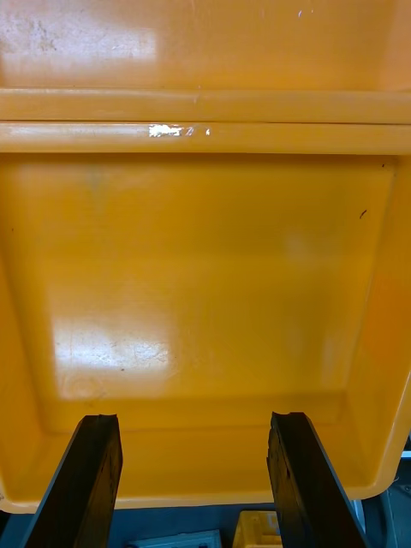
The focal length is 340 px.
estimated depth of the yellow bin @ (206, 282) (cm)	27.6
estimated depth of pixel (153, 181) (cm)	24.3
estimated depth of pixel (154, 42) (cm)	21.0
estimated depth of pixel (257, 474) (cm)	29.7
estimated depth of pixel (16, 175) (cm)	23.7
